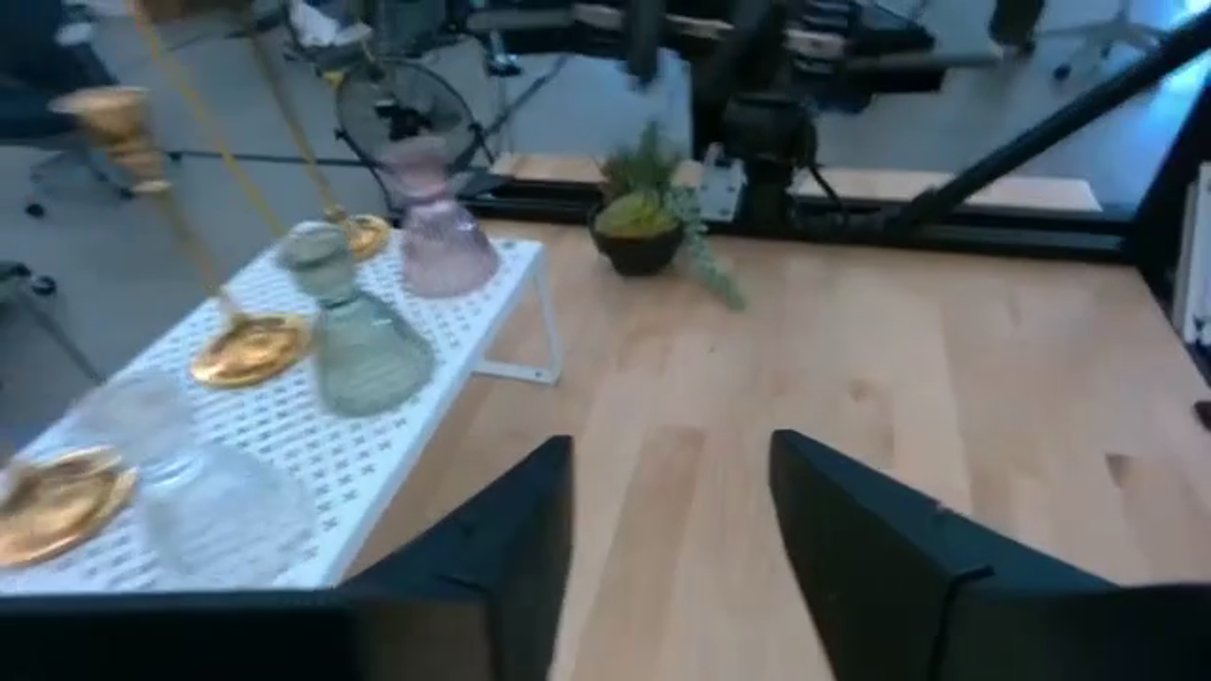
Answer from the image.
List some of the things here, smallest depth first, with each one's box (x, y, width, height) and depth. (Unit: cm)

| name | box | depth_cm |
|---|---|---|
| clear glass vase | [76, 373, 238, 217] | 25.1 |
| gold candlestick holder | [0, 448, 136, 120] | 28.5 |
| clear glass vase | [278, 223, 157, 193] | 32.7 |
| gold candlestick holder | [53, 87, 257, 301] | 36.6 |
| pink glass vase | [380, 136, 120, 161] | 40.2 |
| white perforated metal stand | [477, 252, 87, 134] | 45.9 |
| gold candlestick holder | [233, 6, 157, 255] | 46.8 |
| potted succulent plant | [590, 121, 156, 189] | 60.2 |

